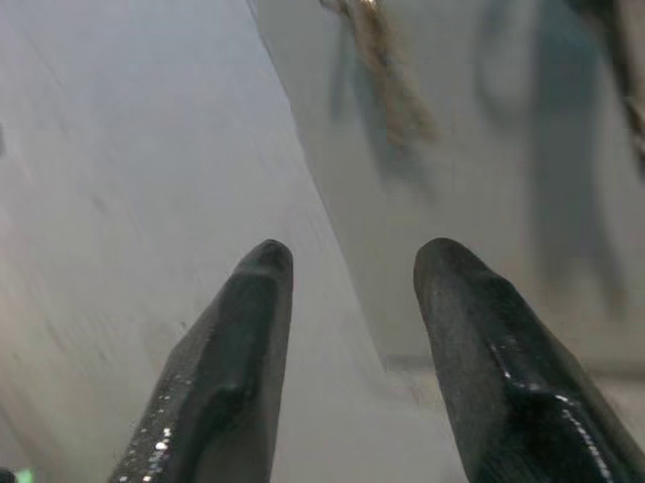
1. What's the distance from my viewpoint to the surface at (x=39, y=66)?
30.5 centimeters
2. Estimate the distance that separates the surface at (x=519, y=21) and the surface at (x=225, y=26).
12.0 centimeters
3. distance from camera to the surface at (x=462, y=317)?
7.2 centimeters
4. In the actual world, the surface at (x=462, y=317) is how far from the surface at (x=602, y=96)?
7.6 centimeters
5. Does the surface at (x=499, y=340) sit beyond the 3 centimeters mark from the camera?
Yes
